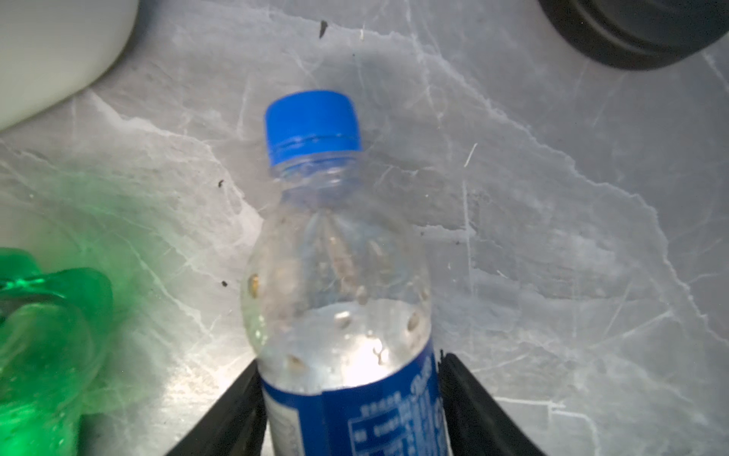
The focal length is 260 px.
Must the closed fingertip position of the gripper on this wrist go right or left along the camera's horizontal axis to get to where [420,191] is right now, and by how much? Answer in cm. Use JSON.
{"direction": "right", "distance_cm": 3.1}

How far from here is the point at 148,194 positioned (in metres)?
0.11

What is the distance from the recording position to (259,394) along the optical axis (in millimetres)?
80

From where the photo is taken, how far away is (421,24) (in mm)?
115

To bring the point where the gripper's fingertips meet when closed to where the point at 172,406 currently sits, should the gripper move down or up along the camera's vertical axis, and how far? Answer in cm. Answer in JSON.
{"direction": "down", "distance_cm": 2.8}

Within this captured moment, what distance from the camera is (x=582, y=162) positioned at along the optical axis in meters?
0.12

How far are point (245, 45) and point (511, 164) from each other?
13.0cm

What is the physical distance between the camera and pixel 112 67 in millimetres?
106

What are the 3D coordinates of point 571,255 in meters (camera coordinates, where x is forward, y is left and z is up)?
(0.126, -0.107, -0.016)

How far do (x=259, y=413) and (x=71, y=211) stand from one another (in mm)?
112

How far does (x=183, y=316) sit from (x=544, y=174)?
17.8cm

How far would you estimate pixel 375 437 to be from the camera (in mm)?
62

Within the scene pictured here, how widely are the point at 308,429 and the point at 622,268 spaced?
0.16 meters

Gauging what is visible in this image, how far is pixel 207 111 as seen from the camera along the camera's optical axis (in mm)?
110

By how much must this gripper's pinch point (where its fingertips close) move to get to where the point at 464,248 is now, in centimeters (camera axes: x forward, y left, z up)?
(2.7, -5.3, 3.8)

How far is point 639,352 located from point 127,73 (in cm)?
27.1

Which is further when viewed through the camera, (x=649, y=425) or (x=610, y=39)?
(x=649, y=425)

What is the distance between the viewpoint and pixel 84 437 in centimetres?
11.3

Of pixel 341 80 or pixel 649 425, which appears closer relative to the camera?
pixel 341 80

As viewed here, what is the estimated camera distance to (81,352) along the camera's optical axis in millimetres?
86

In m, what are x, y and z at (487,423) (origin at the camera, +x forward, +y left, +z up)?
(0.062, -0.032, -0.046)

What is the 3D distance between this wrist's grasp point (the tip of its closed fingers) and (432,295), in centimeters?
4.9

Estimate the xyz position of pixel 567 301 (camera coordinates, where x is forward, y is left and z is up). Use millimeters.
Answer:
(127, -106, -38)

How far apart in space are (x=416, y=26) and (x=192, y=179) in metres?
0.12
